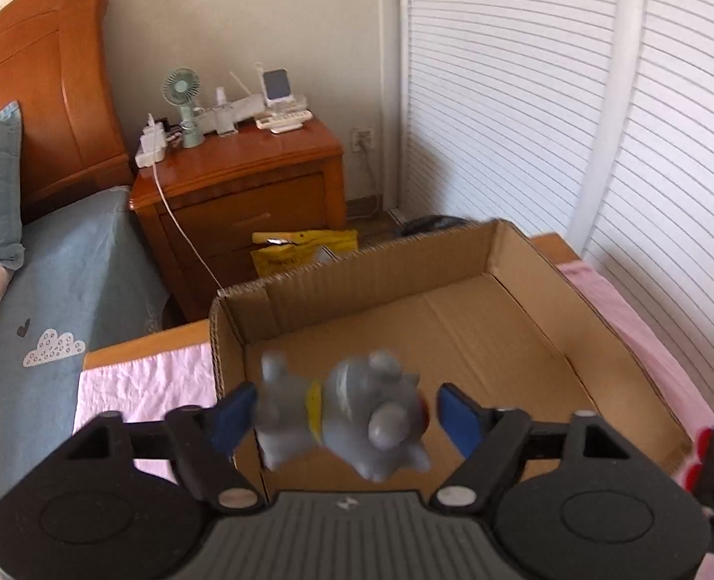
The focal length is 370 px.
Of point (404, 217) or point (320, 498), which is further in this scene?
point (404, 217)

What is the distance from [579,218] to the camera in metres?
0.562

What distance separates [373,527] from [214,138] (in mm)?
973

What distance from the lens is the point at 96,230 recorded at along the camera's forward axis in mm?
621

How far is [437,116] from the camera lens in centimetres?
97.4

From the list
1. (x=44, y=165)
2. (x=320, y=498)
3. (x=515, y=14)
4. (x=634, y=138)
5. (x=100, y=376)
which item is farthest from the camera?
(x=44, y=165)

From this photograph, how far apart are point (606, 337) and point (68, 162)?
3.516 ft

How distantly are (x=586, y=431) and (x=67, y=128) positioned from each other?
1.043m

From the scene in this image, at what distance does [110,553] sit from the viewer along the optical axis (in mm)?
37

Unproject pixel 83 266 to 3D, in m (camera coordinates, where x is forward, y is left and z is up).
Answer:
(0.547, 0.501, 0.047)

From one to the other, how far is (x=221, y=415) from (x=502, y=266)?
0.963 ft

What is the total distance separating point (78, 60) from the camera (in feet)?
1.843

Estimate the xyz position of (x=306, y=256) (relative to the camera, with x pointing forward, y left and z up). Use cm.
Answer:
(85.4, 11.7, 7.8)

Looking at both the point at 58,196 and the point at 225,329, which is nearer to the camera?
the point at 225,329

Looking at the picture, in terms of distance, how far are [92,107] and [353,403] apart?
94.3cm

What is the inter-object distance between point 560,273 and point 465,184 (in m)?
0.768

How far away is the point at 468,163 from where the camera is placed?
0.913 meters

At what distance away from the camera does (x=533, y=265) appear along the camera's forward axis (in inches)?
11.09

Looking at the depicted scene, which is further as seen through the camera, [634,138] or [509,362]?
[634,138]

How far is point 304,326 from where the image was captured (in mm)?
309

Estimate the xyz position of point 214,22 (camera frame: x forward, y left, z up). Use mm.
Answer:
(775, 387, 747)

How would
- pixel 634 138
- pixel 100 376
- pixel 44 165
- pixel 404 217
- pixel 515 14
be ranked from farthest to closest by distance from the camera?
pixel 404 217 → pixel 44 165 → pixel 515 14 → pixel 634 138 → pixel 100 376

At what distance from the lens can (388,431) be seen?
11.4 centimetres
